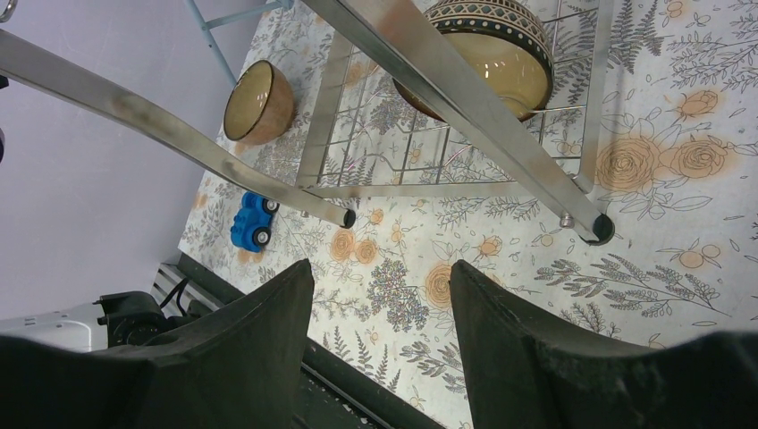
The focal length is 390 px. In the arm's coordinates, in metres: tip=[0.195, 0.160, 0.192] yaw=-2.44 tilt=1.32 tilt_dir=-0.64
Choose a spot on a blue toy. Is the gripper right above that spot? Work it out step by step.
Blue toy: at (251, 228)
Going straight down, the gripper lands at: (552, 310)
Offset right in the image ≈ -0.374 m
Offset up in the image ≈ 0.142 m
Image right, in the arm's axes = (cos(yaw), sin(yaw)) = (cos(-2.44), sin(-2.44)) = (-0.764, -0.645)
Image up, in the arm's axes = (-sin(yaw), cos(yaw)) = (0.645, -0.764)
Move = offset right · image right + offset up · image up = -0.374 · (-0.764, -0.645) + 0.142 · (0.645, -0.764) = (0.377, 0.133) m
Goal = tip + move = (0.195, 0.160) + (0.377, 0.133) = (0.572, 0.293) m
Distance to move = √(0.377² + 0.133²) = 0.400 m
Lined up (within 0.02 m)? 0.400 ≥ 0.02, so no
